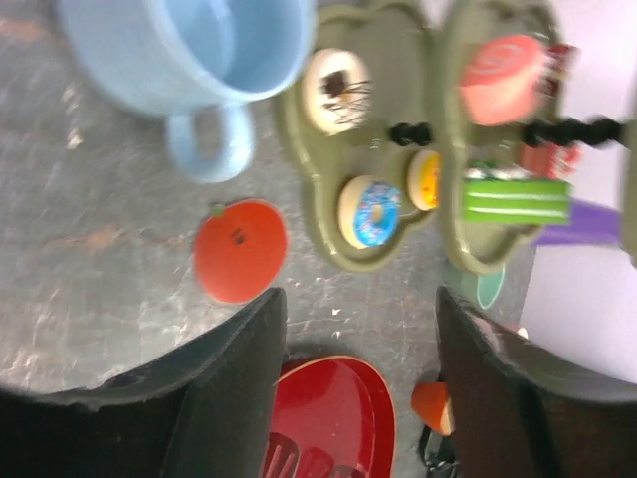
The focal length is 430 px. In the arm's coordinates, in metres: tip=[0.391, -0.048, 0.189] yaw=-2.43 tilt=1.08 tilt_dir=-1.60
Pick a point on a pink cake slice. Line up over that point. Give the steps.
Pink cake slice: pixel (503, 80)
Spot straight below the gripper: (125, 239)
Gap right in the image: about 0.178 m
Gap up in the image: about 0.098 m
Image right, in the arm's axes = (cos(yaw), sin(yaw)) = (cos(-2.43), sin(-2.43)) = (-0.757, -0.653)
Image up, in the arm's axes = (-sin(yaw), cos(yaw)) = (0.653, -0.757)
Move = gap right * image right + gap up * image up = 0.178 * (-0.757, -0.653) + 0.098 * (0.653, -0.757) = (-0.071, -0.190) m
Target = tip + move = (0.391, -0.048) + (-0.071, -0.190) = (0.320, -0.238) m
Distance to move = sqrt((-0.071)^2 + (-0.190)^2) = 0.203 m
Lined up before moving (within 0.02 m)? 0.203 >= 0.02, so no
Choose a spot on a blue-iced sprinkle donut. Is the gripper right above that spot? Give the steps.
Blue-iced sprinkle donut: pixel (370, 212)
Spot straight below the gripper: (125, 239)
Gap right in the image: about 0.203 m
Gap up in the image: about -0.001 m
Image right, in the arm's axes = (cos(yaw), sin(yaw)) = (cos(-2.43), sin(-2.43)) = (-0.757, -0.653)
Image up, in the arm's axes = (-sin(yaw), cos(yaw)) = (0.653, -0.757)
Move = gap right * image right + gap up * image up = 0.203 * (-0.757, -0.653) + (-0.001) * (0.653, -0.757) = (-0.154, -0.132) m
Target = tip + move = (0.391, -0.048) + (-0.154, -0.132) = (0.237, -0.180) m
Distance to move = sqrt((-0.154)^2 + (-0.132)^2) = 0.203 m
Lined up (within 0.02 m)? 0.203 >= 0.02, so no
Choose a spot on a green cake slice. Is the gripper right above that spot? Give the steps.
Green cake slice: pixel (516, 199)
Spot straight below the gripper: (125, 239)
Gap right in the image: about 0.193 m
Gap up in the image: about 0.019 m
Image right, in the arm's axes = (cos(yaw), sin(yaw)) = (cos(-2.43), sin(-2.43)) = (-0.757, -0.653)
Image up, in the arm's axes = (-sin(yaw), cos(yaw)) = (0.653, -0.757)
Move = gap right * image right + gap up * image up = 0.193 * (-0.757, -0.653) + 0.019 * (0.653, -0.757) = (-0.134, -0.140) m
Target = tip + move = (0.391, -0.048) + (-0.134, -0.140) = (0.257, -0.188) m
Distance to move = sqrt((-0.134)^2 + (-0.140)^2) = 0.194 m
Lined up (within 0.02 m)? 0.194 >= 0.02, so no
